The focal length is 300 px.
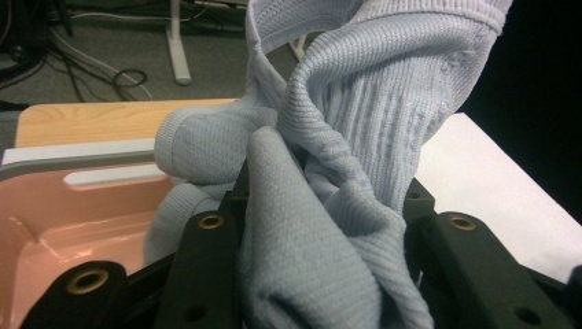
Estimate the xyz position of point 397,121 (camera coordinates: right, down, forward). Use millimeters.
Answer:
(30, -12, 85)

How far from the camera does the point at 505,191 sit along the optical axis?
527 mm

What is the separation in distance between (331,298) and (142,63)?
1.636 meters

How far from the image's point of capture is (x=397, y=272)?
0.063 metres

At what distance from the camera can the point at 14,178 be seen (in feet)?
0.735

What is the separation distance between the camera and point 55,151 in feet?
1.094

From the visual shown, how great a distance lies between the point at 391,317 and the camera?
62 millimetres

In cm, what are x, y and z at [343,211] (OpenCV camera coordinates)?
(1.4, 1.2, 7.8)

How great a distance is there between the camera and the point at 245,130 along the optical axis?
13.2 cm

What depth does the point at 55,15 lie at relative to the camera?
4.589 ft

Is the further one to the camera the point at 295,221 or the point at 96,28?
the point at 96,28

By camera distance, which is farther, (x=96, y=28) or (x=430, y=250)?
(x=96, y=28)

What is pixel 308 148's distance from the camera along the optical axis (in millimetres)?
85

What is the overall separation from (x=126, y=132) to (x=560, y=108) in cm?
112.9

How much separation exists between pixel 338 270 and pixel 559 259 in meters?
0.573

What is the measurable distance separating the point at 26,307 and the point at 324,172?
296 millimetres

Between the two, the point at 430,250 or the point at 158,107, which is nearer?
the point at 430,250

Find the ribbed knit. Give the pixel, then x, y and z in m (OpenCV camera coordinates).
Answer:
(357, 122), at (0.019, -0.012, 0.087)
